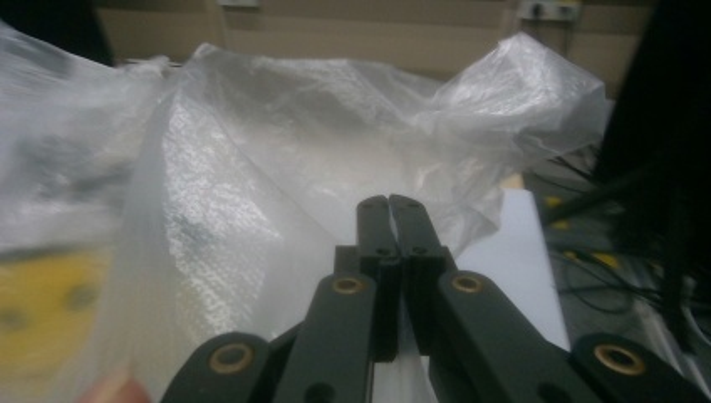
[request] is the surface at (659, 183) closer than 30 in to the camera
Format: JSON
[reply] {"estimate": false}
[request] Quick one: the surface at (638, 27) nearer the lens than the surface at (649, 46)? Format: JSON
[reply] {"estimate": false}
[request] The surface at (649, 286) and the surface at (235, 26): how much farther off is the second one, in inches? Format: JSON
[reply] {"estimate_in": 19.8}
